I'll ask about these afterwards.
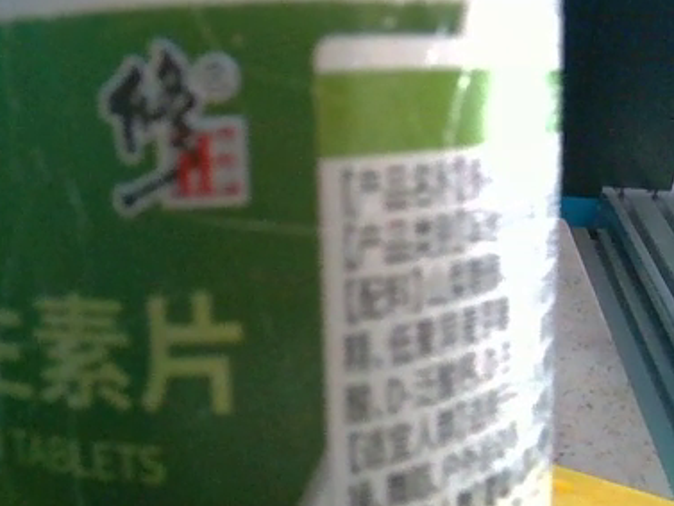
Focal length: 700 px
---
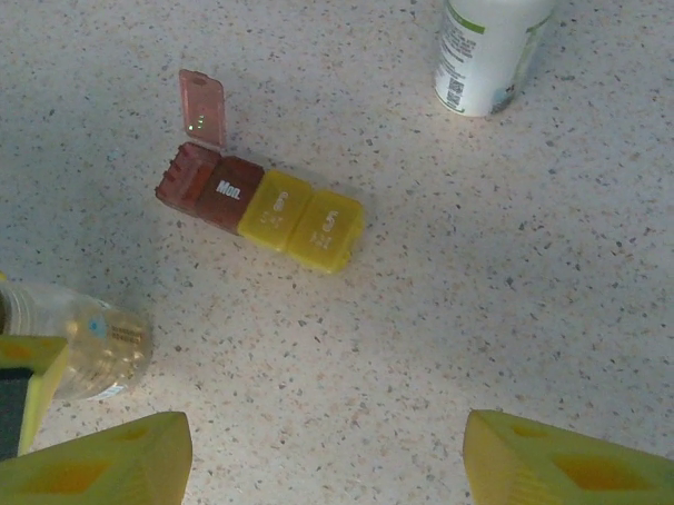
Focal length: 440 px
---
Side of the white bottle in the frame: right.
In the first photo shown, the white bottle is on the left.
